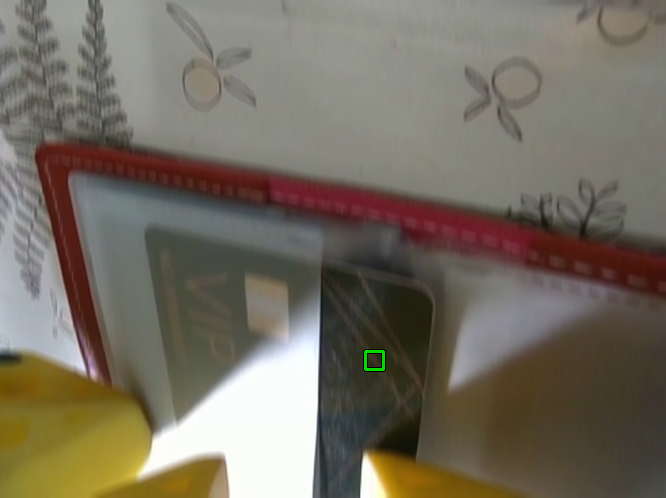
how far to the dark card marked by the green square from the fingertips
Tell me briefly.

That's about 2.7 centimeters.

